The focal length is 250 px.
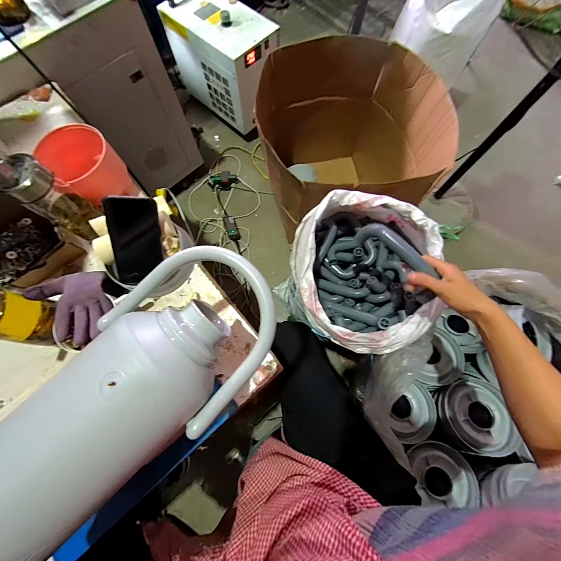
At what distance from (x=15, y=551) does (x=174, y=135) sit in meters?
1.262

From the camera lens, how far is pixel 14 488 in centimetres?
26.2

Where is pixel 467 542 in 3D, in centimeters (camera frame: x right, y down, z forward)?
(16.8, 23.6, 22.8)

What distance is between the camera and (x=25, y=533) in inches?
9.97

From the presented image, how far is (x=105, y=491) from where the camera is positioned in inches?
11.56

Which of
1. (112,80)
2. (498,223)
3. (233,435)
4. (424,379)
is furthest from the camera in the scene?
(498,223)

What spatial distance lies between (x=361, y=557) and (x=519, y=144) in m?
1.887

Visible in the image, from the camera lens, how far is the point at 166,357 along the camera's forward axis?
276 mm

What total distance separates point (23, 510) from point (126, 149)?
3.611 feet

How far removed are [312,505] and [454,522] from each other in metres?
0.228

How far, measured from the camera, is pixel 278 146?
1.369 m

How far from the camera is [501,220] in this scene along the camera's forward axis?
56.05 inches

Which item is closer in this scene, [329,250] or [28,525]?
[28,525]

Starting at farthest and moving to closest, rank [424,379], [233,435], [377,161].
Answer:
[377,161] → [233,435] → [424,379]

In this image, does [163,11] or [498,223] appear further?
[498,223]

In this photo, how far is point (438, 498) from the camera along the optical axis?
596 mm

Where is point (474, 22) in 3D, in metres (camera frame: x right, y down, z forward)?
(0.823, -1.097, 1.075)

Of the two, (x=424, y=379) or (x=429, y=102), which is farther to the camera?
(x=429, y=102)

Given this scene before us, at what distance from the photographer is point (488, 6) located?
3.389 feet

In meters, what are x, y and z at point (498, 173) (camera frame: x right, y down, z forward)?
(1.218, -0.598, 1.416)

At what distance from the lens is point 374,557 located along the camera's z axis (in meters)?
0.229

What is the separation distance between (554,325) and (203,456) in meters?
1.226

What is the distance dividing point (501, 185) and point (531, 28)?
1.299m
